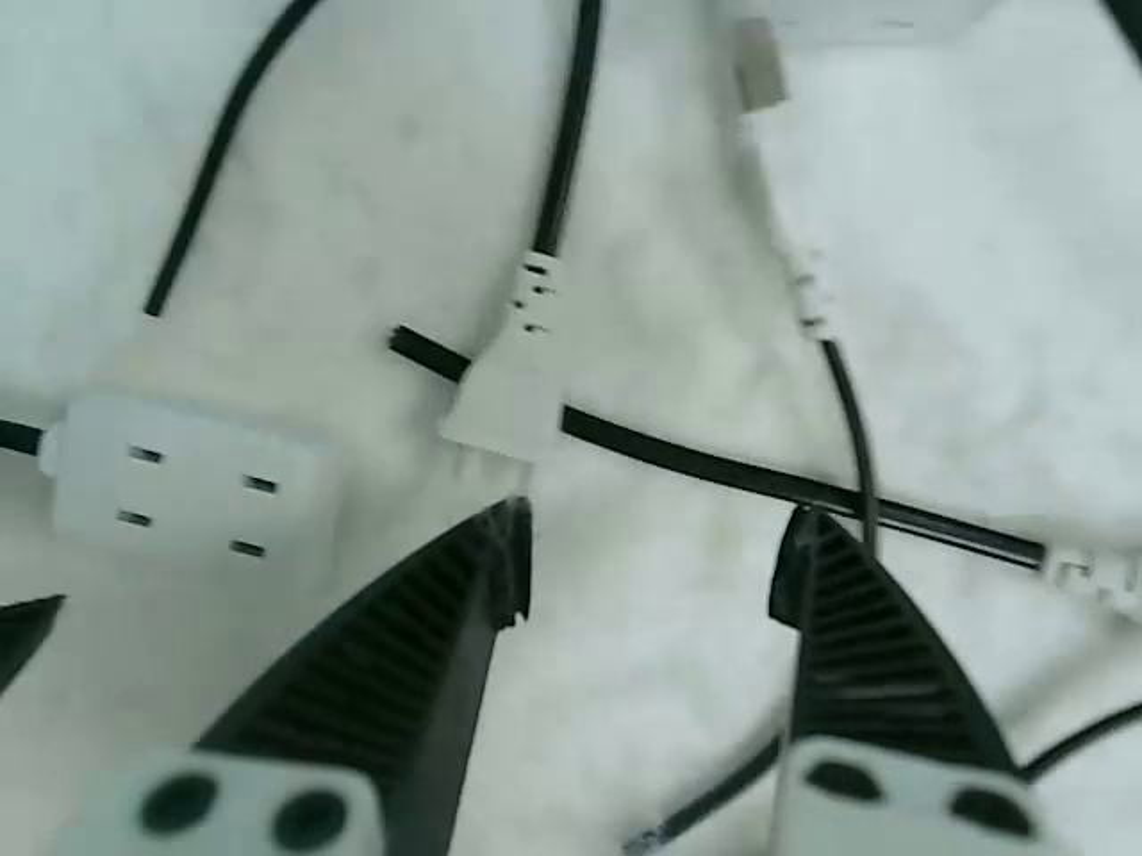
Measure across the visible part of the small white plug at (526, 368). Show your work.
Physical size ≈ 3.2 cm
Edges: (490, 449), (559, 299)
Size in the image = sqrt((559 - 490)^2 + (449 - 299)^2) = 165 px
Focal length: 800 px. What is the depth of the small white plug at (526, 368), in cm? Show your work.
Depth = focal length * physical size / size in the image = 800 * 3.2 / 165 = 15.5 cm
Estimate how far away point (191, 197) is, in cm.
15.4
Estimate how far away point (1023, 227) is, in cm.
15.0
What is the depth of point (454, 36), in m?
0.151
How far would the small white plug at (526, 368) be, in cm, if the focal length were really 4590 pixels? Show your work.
Depth = focal length * physical size / size in the image = 4590 * 3.2 / 165 = 89.0 cm
